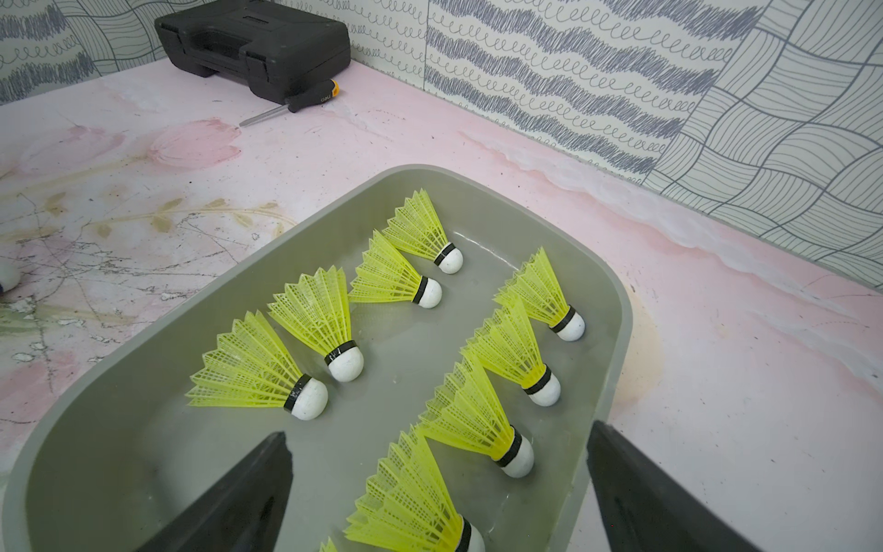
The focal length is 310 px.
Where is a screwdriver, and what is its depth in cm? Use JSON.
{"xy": [317, 94], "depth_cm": 47.5}
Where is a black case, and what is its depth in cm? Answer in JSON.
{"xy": [271, 44], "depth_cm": 45.1}
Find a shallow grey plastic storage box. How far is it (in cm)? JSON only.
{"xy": [124, 453], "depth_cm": 19.4}
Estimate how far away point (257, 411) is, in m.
0.229
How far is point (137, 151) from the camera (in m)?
0.385
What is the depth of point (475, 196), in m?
0.315
